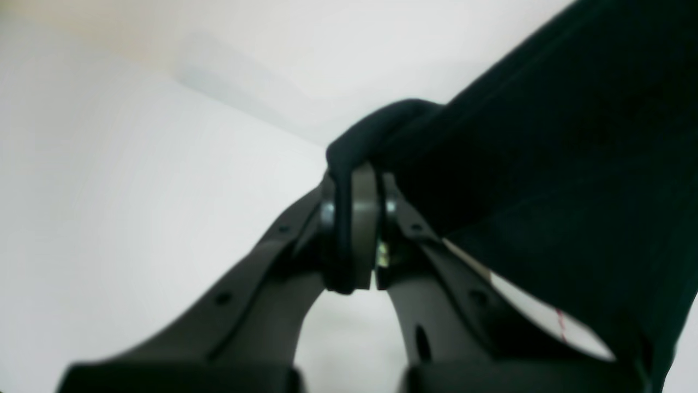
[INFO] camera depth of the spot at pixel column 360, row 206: 91 mm.
